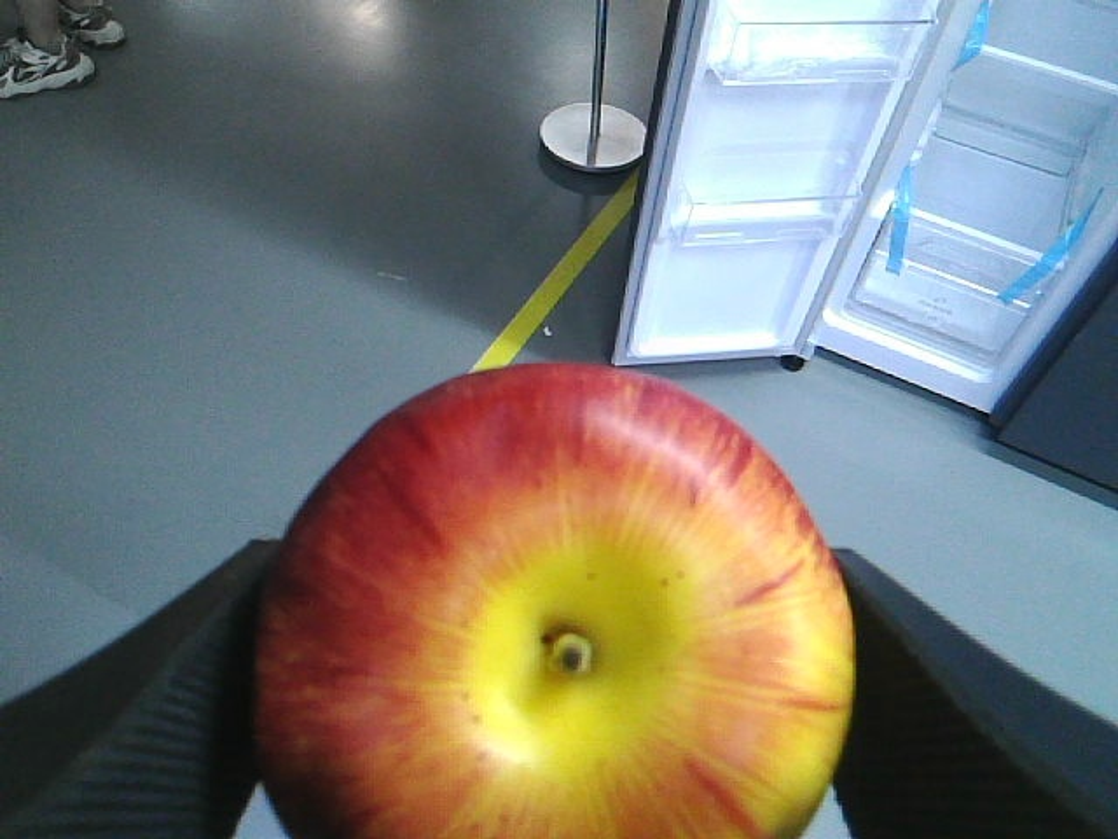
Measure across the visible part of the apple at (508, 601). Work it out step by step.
Actual span ≈ 6.8 cm
Edges: (261, 601), (846, 601)
Apparent span = 846 - 261 = 585 px
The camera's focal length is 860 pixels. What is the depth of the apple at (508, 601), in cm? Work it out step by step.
Distance = focal length × actual span / apparent span = 860 × 6.8 / 585 = 10.0 cm
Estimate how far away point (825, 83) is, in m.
1.216
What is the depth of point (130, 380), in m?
1.626
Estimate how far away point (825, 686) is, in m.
0.095
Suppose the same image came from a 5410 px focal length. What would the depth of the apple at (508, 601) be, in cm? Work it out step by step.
Distance = focal length × actual span / apparent span = 5410 × 6.8 / 585 = 62.9 cm
